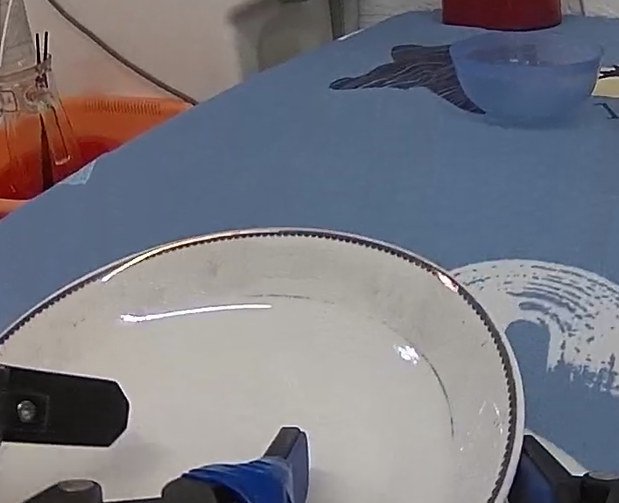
The spot at pixel (356, 158) — depth (meters)?
Roughly 0.375 m.
The spot at pixel (545, 342) — depth (meters)?
Roughly 0.215 m.
The spot at pixel (232, 114) — depth (meters)?
Roughly 0.491 m.
The spot at pixel (134, 115) — depth (meters)?
Roughly 0.822 m.
The spot at pixel (537, 252) — depth (meters)?
Roughly 0.263 m.
The spot at pixel (34, 9) — depth (meters)?
Roughly 0.851 m.
Between the spot at pixel (545, 342) and the spot at pixel (134, 115), how far is it (meters)?
Roughly 0.715 m.
Depth of the spot at pixel (99, 96) from the viewer (meters)?
Roughly 0.855 m.
